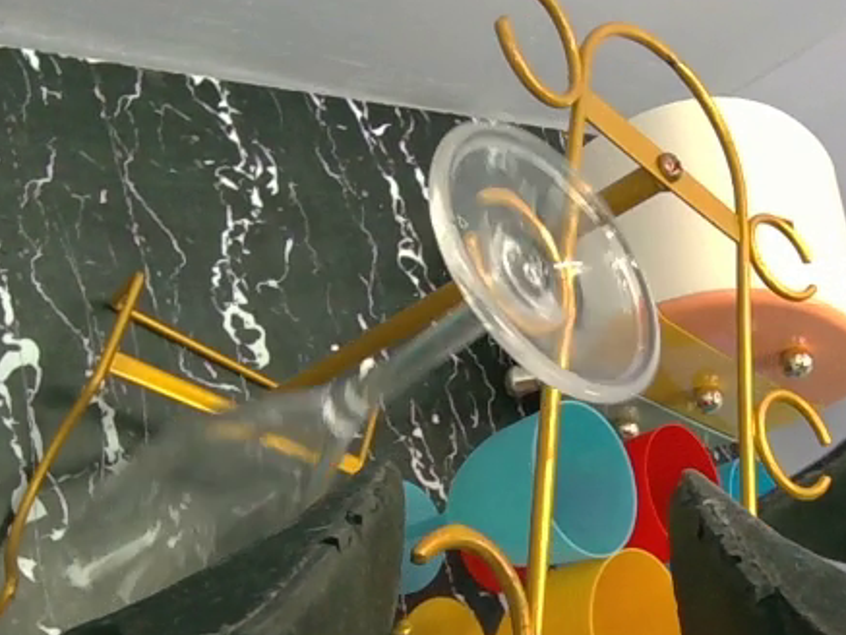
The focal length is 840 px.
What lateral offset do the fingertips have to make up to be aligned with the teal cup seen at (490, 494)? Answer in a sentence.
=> My estimate is 0.03 m left.
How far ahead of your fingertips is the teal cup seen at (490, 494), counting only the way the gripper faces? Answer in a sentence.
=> That'd be 0.16 m.
